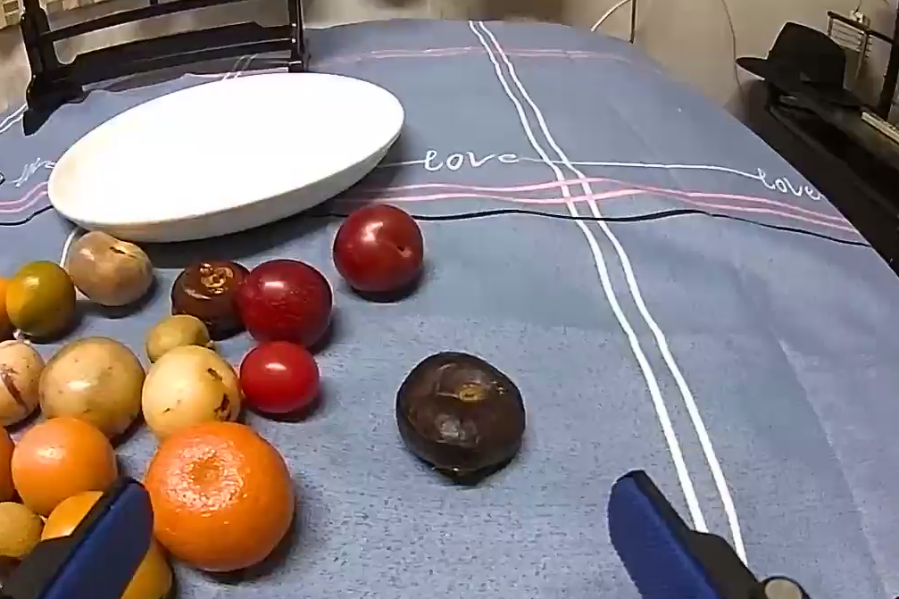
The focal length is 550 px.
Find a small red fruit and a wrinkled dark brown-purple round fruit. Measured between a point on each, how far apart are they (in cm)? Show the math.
Small red fruit: pixel (278, 373), depth ≈ 19.4 cm
Wrinkled dark brown-purple round fruit: pixel (457, 410), depth ≈ 17.5 cm
Offset in the image plane ≈ 6.2 cm
Depth offset = 19.4 - 17.5 = 1.9 cm
Distance = √(offset in the image plane² + depth offset²) = √(6.2² + 1.9²) = 6.5 cm
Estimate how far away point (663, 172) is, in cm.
32.7
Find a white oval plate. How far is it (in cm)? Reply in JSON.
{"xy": [228, 156], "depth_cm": 38.3}
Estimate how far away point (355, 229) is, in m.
0.24
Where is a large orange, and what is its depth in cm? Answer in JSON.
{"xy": [219, 486], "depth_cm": 14.1}
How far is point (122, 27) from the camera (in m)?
1.11
